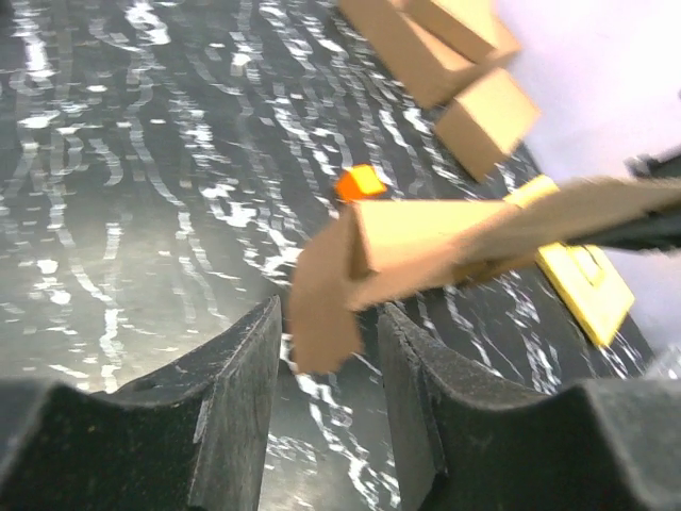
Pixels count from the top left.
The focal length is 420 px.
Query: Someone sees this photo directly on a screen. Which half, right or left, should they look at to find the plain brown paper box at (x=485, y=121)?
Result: Right
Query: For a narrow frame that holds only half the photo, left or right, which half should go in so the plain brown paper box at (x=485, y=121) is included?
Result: Right
